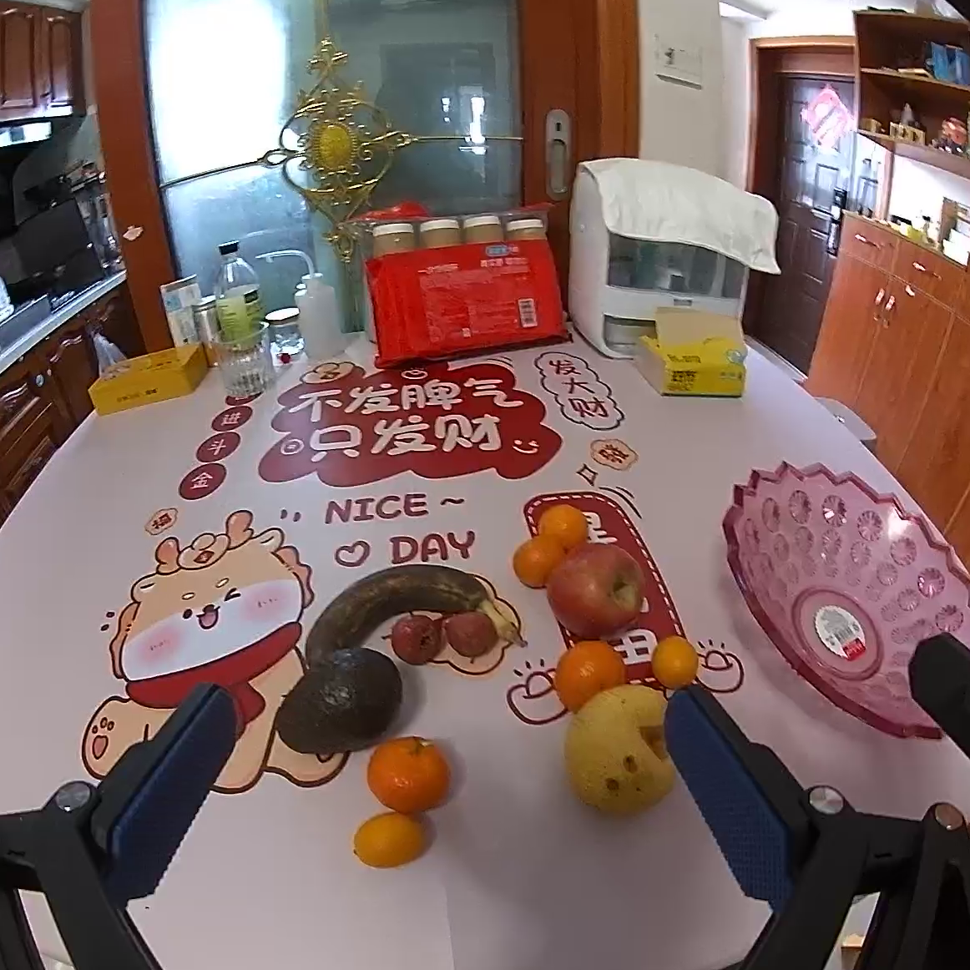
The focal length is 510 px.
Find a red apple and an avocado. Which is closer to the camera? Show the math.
Red apple: at (598, 585), depth ≈ 31.5 cm
Avocado: at (343, 706), depth ≈ 27.2 cm
Depths: 27.2 < 31.5
Closer: avocado
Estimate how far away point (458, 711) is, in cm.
31.3
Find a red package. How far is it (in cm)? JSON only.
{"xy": [463, 299], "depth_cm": 64.0}
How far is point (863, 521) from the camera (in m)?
0.361
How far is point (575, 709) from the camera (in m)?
0.294
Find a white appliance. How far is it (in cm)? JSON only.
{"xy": [658, 231], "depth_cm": 52.8}
